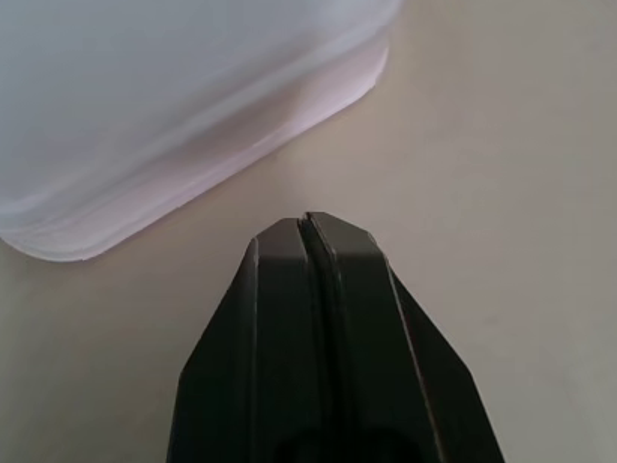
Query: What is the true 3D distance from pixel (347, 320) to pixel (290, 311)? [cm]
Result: 0.7 cm
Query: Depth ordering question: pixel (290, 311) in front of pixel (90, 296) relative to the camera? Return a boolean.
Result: true
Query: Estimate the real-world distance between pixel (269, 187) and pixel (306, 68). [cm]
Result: 2.4 cm
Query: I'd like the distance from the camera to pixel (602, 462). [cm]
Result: 10.1 cm
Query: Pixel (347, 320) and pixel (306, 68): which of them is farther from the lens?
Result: pixel (306, 68)
